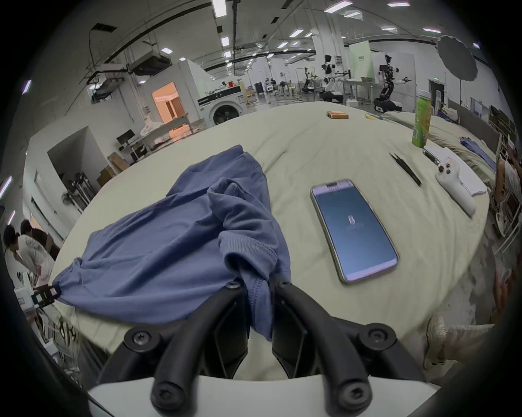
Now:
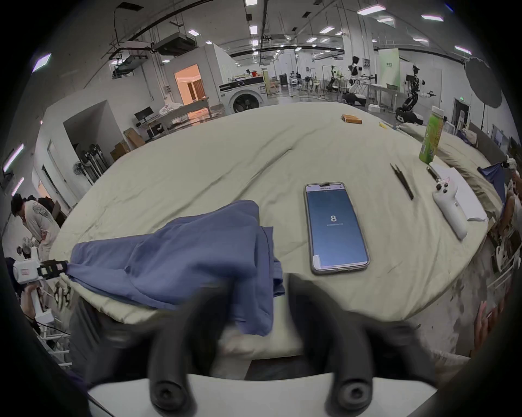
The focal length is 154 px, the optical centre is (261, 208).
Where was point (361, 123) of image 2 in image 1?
[347, 117]
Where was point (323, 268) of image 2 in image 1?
[353, 276]
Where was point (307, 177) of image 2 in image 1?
[310, 179]
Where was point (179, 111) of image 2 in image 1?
[160, 130]
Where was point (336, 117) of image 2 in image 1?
[322, 115]
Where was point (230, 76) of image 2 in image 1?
[207, 90]
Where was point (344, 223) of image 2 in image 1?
[364, 222]
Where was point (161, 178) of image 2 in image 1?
[149, 200]
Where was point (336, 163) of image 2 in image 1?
[335, 159]
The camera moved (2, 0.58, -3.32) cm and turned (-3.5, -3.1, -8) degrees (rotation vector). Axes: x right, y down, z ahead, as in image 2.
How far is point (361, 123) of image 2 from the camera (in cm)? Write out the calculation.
Same point in image 1: (347, 117)
Lens distortion: too large to triangulate
Depth by eye: about 49.5 cm
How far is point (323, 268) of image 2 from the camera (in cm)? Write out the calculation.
Same point in image 1: (353, 276)
Lens distortion: too large to triangulate
Depth by eye: about 16.0 cm
